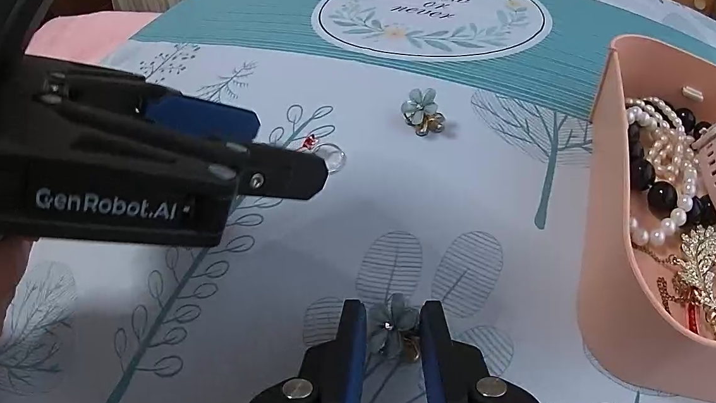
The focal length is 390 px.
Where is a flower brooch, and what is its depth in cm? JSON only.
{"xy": [420, 111], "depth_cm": 18.8}
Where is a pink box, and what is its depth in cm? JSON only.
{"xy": [637, 343], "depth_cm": 9.6}
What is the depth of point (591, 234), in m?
0.141
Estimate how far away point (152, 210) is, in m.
0.074
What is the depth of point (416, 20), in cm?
27.6
